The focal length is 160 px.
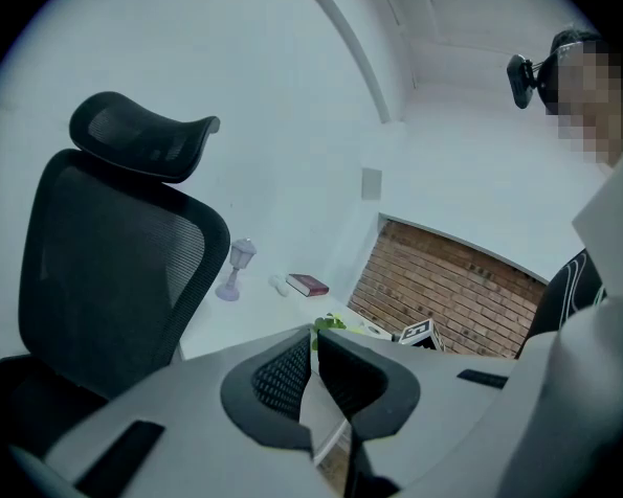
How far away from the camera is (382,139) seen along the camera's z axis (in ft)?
3.410

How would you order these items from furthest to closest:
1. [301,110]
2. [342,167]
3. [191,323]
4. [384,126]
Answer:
[384,126]
[342,167]
[301,110]
[191,323]

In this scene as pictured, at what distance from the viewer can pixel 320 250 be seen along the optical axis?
976 millimetres

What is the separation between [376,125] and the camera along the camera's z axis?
0.929 m

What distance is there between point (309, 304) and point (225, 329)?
402 millimetres

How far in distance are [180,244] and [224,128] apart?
40.4cm

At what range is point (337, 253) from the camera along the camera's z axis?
1117 millimetres

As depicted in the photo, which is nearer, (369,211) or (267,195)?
(267,195)

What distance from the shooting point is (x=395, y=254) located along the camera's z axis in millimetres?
1101

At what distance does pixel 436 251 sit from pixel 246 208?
1.186 meters

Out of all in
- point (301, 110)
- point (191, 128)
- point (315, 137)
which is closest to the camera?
point (191, 128)

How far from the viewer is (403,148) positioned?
1034mm

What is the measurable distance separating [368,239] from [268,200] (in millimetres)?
779

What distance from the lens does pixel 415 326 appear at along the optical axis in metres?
0.240

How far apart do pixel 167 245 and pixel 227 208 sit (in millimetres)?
328

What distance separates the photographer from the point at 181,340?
0.702 feet

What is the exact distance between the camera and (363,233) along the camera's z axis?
105.2cm

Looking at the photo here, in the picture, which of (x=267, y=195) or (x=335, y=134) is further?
(x=335, y=134)

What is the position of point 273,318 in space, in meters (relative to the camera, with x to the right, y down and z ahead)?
(-0.114, 0.211, 0.445)

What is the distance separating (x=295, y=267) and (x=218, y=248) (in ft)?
2.088

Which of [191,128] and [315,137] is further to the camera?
[315,137]

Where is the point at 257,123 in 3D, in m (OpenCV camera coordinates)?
(-0.183, -0.427, 0.442)

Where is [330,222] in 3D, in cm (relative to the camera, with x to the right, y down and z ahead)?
(11.4, -16.2, 94.3)
